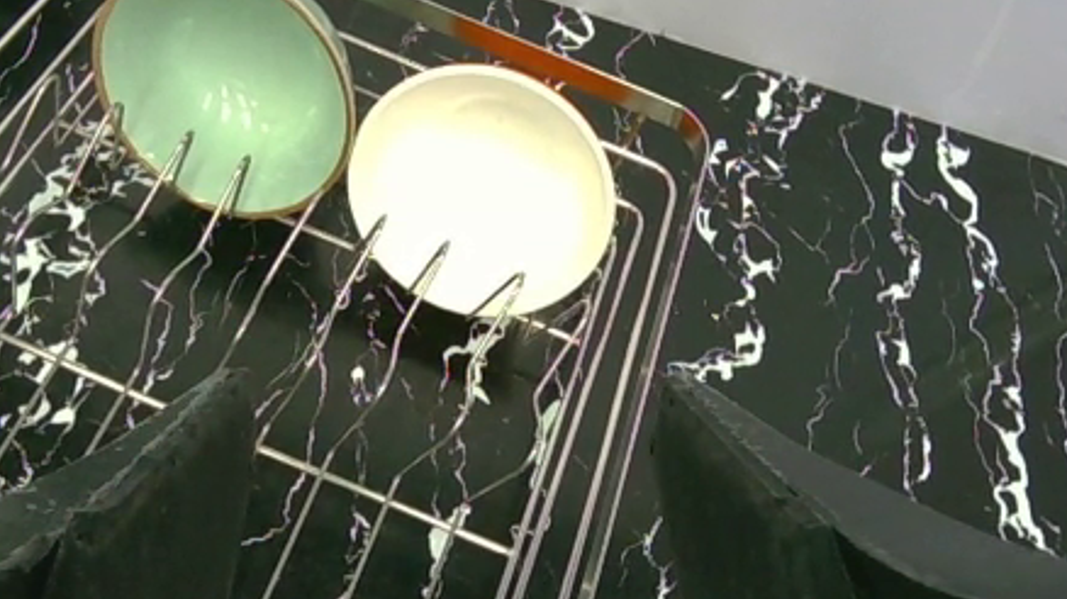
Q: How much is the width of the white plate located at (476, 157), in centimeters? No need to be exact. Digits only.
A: 11
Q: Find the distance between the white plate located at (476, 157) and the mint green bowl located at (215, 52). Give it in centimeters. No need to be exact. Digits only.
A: 12
